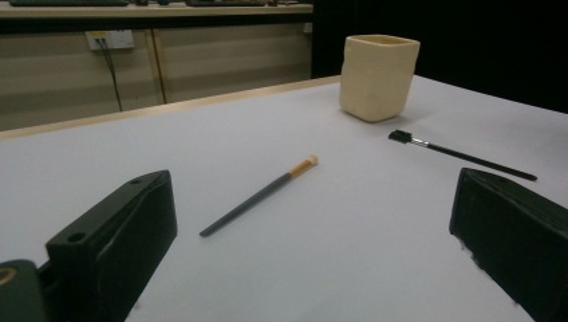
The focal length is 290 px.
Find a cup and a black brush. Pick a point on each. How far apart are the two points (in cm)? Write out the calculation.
Cup: pixel (381, 55), depth ≈ 37.7 cm
Black brush: pixel (399, 136), depth ≈ 38.7 cm
Offset across the image ≈ 10.8 cm
Depth offset = 38.7 - 37.7 = 1.0 cm
Straight-line distance = √(offset across the image² + depth offset²) = √(10.8² + 1.0²) = 10.8 cm
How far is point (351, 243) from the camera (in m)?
0.23
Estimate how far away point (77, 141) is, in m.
0.36
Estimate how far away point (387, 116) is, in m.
0.43
